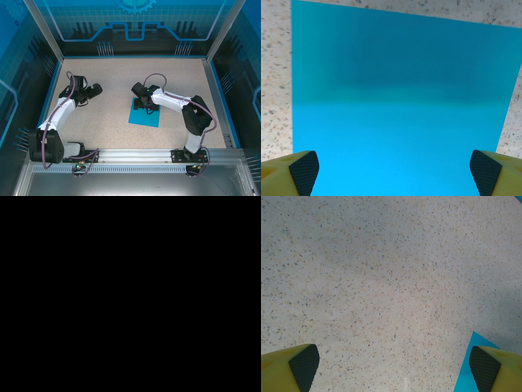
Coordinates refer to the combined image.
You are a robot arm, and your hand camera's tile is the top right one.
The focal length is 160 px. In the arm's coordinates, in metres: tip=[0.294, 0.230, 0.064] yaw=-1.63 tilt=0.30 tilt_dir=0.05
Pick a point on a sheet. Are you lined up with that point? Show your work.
Sheet: at (395, 102)
Where the gripper would land: (396, 128)
Offset right in the image ≈ 0.001 m
Offset up in the image ≈ 0.025 m
Image right, in the arm's axes = (cos(yaw), sin(yaw)) = (cos(-1.63), sin(-1.63)) = (-0.059, -0.998)
Image up, in the arm's axes = (-sin(yaw), cos(yaw)) = (0.998, -0.059)
Move = offset right × image right + offset up × image up = 0.001 × (-0.059, -0.998) + 0.025 × (0.998, -0.059) = (0.025, -0.002) m
New position = tip + move = (0.294, 0.230) + (0.025, -0.002) = (0.319, 0.228) m
Length of the move = √(0.025² + (-0.002)²) = 0.025 m
Lined up (within 0.02 m)? 0.025 ≥ 0.02, so no
